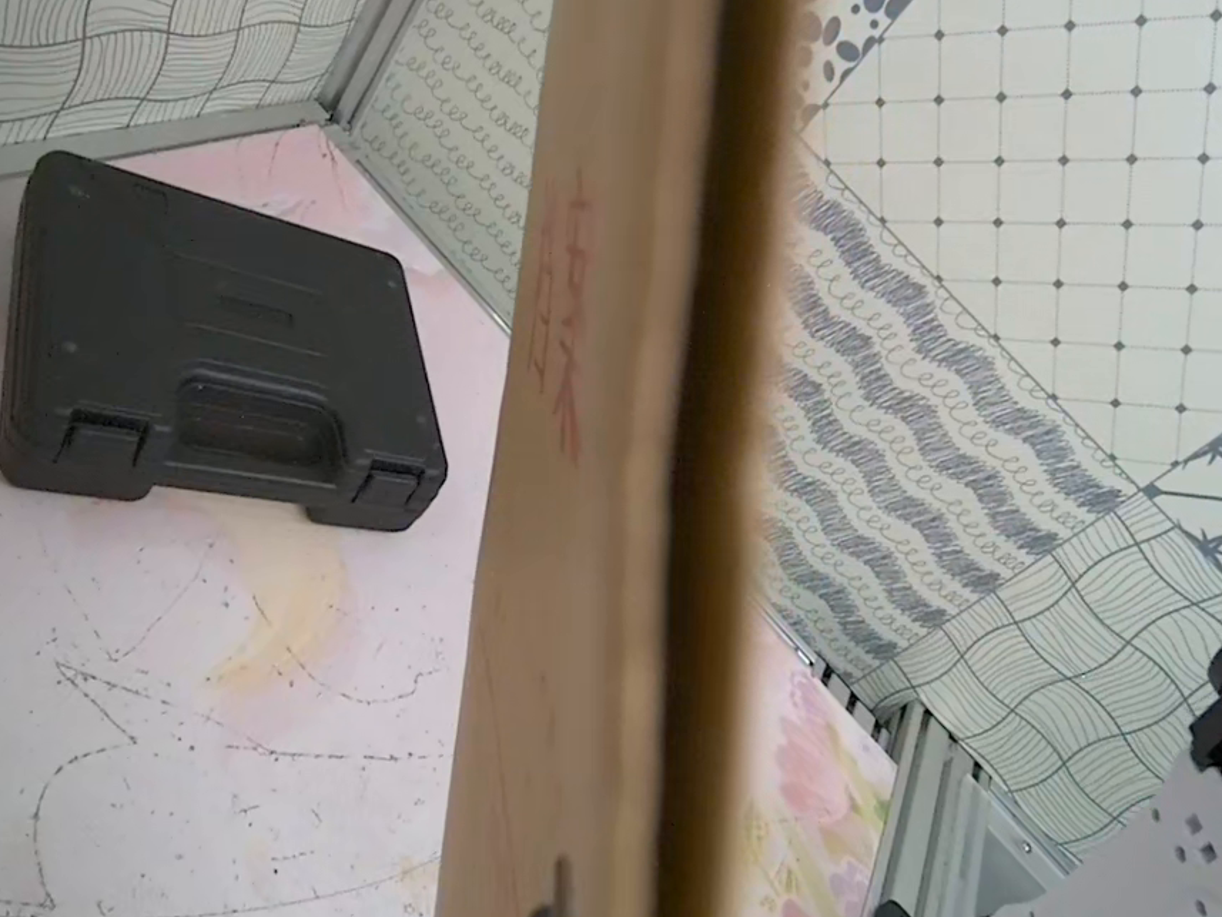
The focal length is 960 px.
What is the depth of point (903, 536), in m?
0.81
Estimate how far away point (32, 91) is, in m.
0.62
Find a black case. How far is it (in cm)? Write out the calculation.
Location: (217, 344)
Opposite edges: (10, 316), (424, 364)
Size in pixels = √((424 − 10)² + (364 − 316)²) = 417 px
Real size ≈ 22.8 cm
Distance = focal length × real size ÷ size in pixels = 960 × 22.8 ÷ 417 = 52.5 cm
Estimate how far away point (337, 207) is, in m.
0.78
